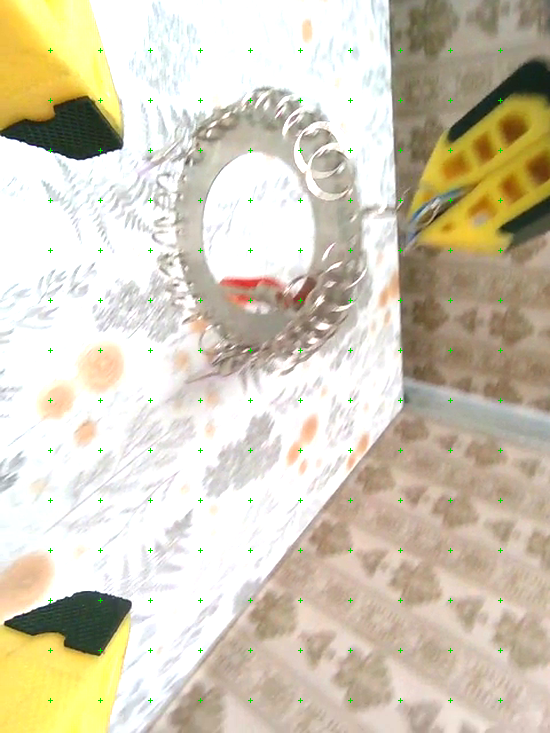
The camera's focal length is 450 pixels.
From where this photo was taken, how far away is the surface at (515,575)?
I'd estimate 58.9 centimeters.
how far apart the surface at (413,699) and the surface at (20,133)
My estimate is 61.4 centimeters.
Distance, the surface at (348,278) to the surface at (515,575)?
Approximately 56.8 centimeters.
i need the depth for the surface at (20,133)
I'd estimate 8.5 centimeters.
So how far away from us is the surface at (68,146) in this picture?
Approximately 9.0 centimeters.
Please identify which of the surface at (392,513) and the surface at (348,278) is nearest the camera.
The surface at (348,278) is the nearer one.
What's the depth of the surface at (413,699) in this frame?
49.3 centimeters, roughly.
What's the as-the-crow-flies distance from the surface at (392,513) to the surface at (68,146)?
Roughly 70.8 centimeters in a straight line.
